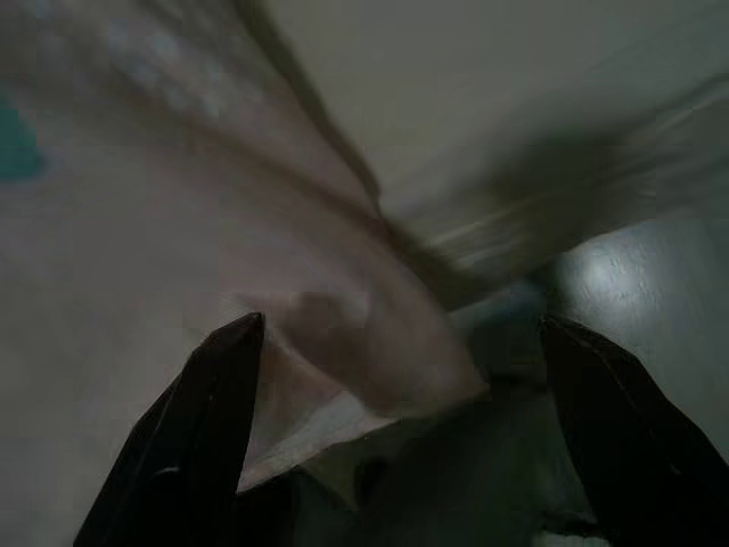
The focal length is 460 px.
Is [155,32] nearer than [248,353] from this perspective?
No

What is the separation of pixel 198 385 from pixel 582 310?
24.94 inches

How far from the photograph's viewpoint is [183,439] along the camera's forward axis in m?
0.072

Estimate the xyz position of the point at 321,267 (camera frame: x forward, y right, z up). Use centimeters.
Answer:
(14.3, -1.3, 0.0)

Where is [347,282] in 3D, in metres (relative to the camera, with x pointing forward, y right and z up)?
(0.138, -0.005, -0.004)

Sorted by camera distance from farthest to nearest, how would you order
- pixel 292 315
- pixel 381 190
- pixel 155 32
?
1. pixel 381 190
2. pixel 155 32
3. pixel 292 315

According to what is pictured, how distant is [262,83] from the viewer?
19.3 cm

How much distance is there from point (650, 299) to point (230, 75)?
636mm

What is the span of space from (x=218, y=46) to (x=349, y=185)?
3.22 inches

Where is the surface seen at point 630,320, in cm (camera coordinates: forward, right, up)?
(62.9, 36.3, -7.2)

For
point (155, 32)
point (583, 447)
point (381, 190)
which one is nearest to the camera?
point (583, 447)

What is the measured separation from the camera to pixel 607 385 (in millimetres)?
85

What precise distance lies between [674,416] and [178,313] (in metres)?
0.123

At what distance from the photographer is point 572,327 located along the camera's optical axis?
0.102 metres

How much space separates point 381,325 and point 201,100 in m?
0.113

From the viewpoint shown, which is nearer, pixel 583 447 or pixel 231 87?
pixel 583 447

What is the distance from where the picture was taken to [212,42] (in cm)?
17.7

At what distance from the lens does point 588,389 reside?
90 mm

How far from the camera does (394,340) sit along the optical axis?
5.73 inches

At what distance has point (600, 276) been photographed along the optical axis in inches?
24.52

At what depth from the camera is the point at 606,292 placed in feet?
2.064

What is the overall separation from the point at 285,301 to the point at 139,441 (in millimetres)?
65
